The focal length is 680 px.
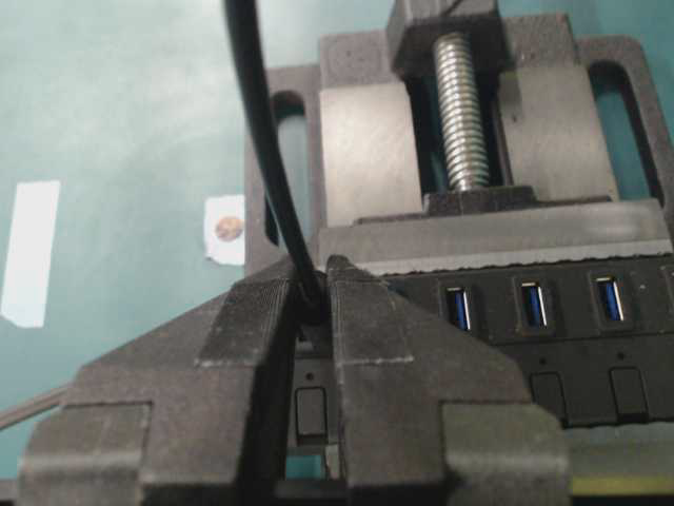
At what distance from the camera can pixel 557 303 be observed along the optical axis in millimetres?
188

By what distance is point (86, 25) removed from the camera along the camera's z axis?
31.4 cm

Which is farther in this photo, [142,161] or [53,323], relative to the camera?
[142,161]

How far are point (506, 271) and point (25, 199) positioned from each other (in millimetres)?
197

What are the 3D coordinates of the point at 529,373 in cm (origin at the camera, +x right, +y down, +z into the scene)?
(5.2, 3.0, 18.1)

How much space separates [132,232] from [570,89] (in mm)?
174

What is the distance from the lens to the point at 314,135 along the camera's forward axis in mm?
269

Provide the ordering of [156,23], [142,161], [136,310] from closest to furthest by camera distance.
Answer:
[136,310] → [142,161] → [156,23]

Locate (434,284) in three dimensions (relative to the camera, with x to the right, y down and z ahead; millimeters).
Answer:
(28, 6, 192)

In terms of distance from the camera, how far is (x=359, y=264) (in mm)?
199

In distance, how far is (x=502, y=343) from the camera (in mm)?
185

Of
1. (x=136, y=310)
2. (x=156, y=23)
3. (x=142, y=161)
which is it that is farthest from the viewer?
(x=156, y=23)

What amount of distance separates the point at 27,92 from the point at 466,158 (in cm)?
19.9

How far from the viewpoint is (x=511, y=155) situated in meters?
0.238

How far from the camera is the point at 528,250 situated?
19.6cm

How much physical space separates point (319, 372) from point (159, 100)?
0.536ft

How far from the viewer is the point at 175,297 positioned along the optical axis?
258mm

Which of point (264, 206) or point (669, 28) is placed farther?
point (669, 28)

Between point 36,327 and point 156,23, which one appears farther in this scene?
point 156,23

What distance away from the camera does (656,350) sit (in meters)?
0.181

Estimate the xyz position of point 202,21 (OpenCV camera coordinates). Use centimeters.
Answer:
(-5.9, -10.9, 31.0)

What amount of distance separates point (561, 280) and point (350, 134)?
9.5 centimetres
